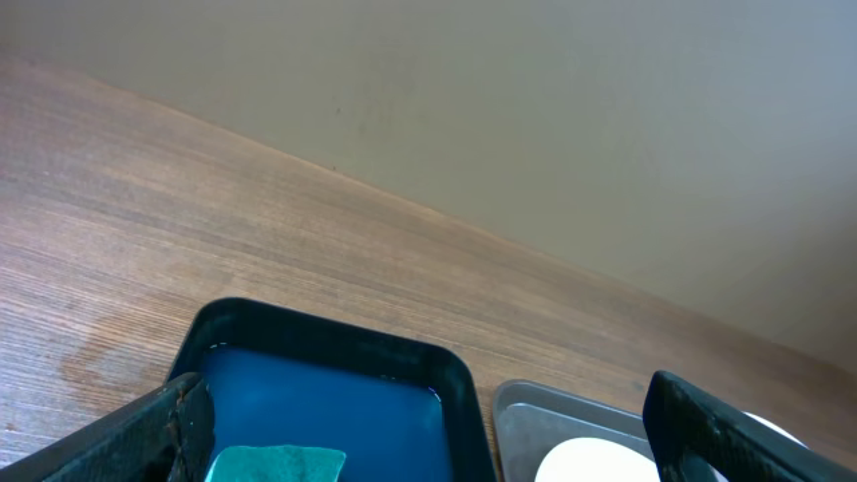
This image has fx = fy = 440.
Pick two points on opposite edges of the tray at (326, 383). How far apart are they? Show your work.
True size ≈ 19.0 cm
Edge pixels: (171, 371), (481, 418)
Size in pixels = √((481 − 171)² + (418 − 371)²) = 314 px
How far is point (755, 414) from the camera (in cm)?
54.0
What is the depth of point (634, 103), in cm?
56.4
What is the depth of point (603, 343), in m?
0.525
